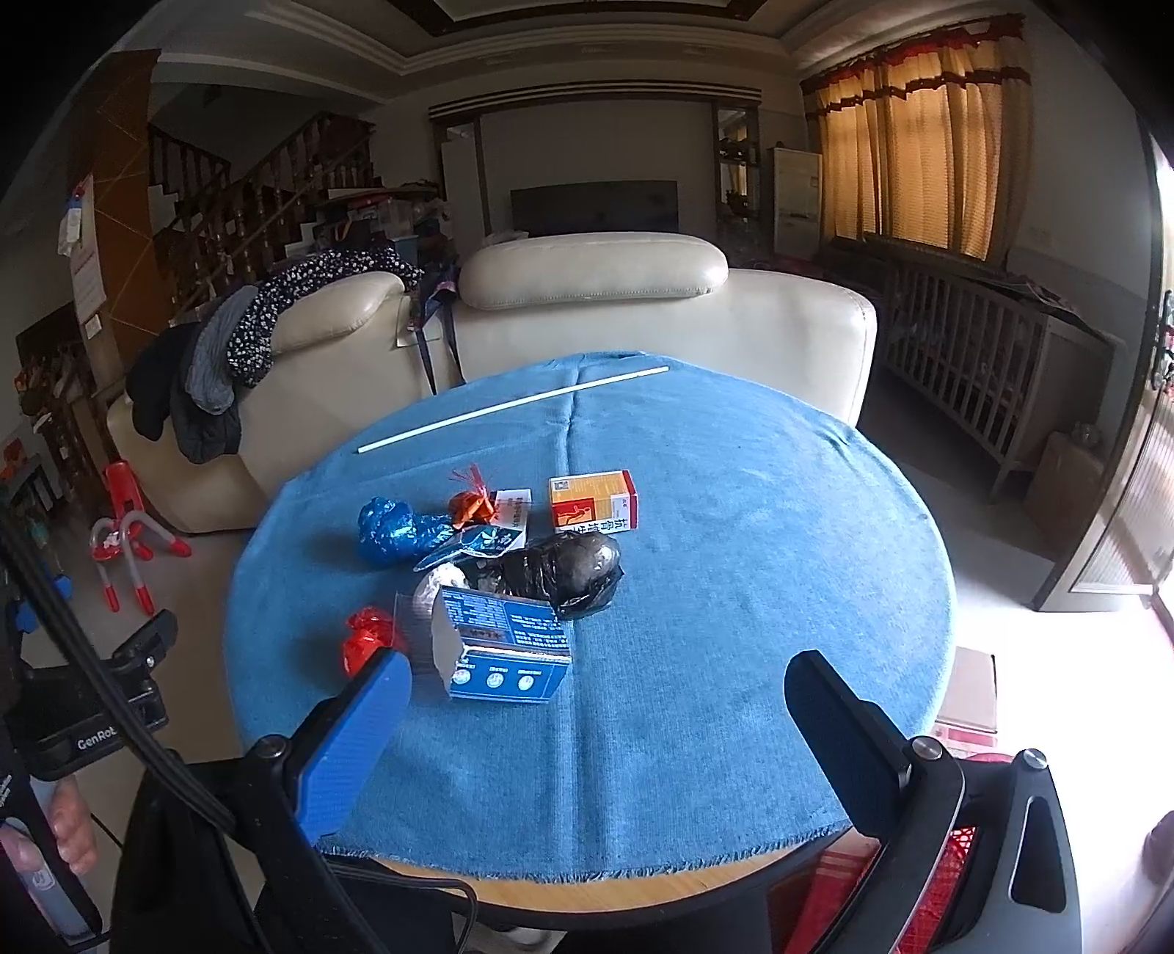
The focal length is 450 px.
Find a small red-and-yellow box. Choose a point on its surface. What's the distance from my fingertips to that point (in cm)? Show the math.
Where the fingertips would meet: pixel (598, 640), depth ≈ 12.9 cm
Small red-and-yellow box: pixel (593, 501), depth ≈ 42.8 cm
Forward = object depth - fingertip depth = 42.8 - 12.9 = 29.9 cm
Right of the fingertips ≈ -0.2 cm
Down from the fingertips ≈ -5.0 cm
Distance = √(forward² + right² + down²) = √(29.9² + (-0.2)² + (-5.0)²) = 30.3 cm
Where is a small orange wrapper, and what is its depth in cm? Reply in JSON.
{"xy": [470, 503], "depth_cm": 44.4}
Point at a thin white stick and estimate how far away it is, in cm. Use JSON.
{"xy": [515, 403], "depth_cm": 72.1}
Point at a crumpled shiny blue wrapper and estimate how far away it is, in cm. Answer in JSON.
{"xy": [393, 530], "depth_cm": 40.4}
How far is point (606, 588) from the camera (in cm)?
38.6
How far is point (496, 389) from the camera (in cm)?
78.5
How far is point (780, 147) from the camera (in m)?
3.014
